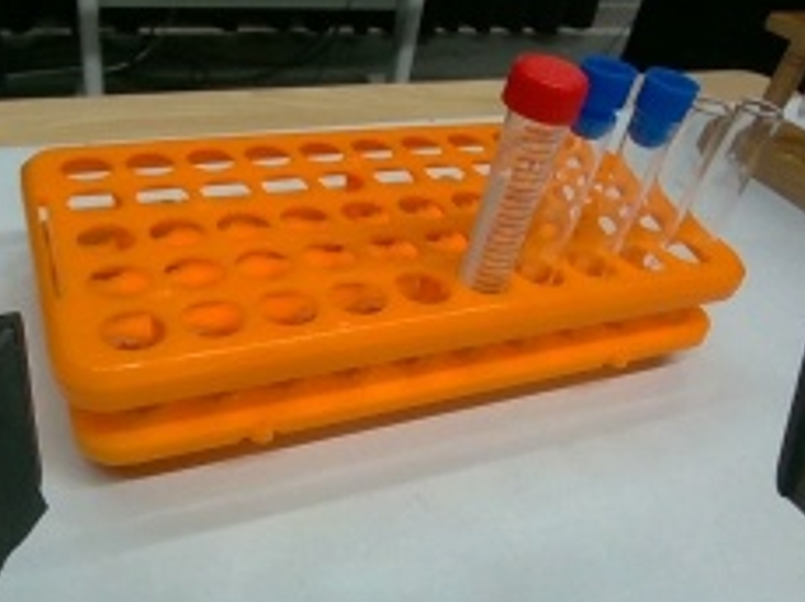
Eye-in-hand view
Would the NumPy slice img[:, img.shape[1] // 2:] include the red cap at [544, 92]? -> yes
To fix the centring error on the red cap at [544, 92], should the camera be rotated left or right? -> right
